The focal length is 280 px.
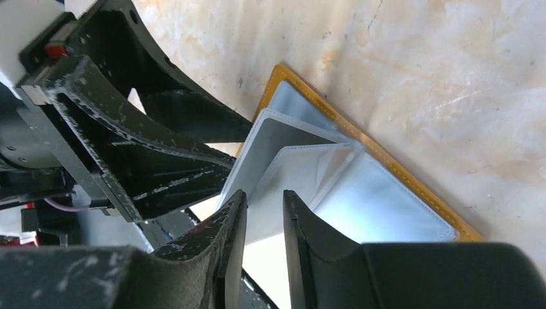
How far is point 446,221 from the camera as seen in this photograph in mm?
142

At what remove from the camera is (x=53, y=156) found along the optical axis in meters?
0.15

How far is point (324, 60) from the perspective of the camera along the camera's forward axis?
173 mm

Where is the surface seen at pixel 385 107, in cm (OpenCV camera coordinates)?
(6.2, -2.7, 15.3)

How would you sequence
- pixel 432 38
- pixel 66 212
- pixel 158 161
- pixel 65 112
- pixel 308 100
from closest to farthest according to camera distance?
pixel 65 112 → pixel 432 38 → pixel 158 161 → pixel 308 100 → pixel 66 212

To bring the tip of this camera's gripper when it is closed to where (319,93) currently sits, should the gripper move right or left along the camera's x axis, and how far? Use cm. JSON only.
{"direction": "right", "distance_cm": 3.4}

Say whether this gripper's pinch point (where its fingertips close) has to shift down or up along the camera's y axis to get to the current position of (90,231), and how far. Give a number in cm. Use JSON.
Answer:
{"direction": "down", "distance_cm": 15.9}

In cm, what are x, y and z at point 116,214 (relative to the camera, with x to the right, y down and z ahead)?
(-9.5, 3.5, 16.7)

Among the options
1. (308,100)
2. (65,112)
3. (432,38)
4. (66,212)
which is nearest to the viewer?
(65,112)

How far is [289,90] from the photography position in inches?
7.40

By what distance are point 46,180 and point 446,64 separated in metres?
0.45

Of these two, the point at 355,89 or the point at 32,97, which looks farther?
the point at 355,89

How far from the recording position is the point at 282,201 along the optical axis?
0.15 meters

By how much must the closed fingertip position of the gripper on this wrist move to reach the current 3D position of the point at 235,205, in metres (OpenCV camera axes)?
(-0.012, 0.000, -0.032)

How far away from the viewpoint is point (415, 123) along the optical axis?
0.14 meters

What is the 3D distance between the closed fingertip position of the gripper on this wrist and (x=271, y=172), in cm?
1.2

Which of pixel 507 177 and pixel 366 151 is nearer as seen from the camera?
pixel 507 177

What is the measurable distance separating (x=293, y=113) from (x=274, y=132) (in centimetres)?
5.0

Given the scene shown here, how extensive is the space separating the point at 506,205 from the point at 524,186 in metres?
0.01

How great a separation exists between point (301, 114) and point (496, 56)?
0.10 m

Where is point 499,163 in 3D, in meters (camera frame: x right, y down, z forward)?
(0.102, 0.003, 0.123)

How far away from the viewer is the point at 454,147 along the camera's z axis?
5.27 inches

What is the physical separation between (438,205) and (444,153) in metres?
0.03

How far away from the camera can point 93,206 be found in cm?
16.0

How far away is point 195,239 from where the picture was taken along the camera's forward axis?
0.269 ft

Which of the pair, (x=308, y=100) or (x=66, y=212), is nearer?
(x=308, y=100)

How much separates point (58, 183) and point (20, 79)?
1.104 feet
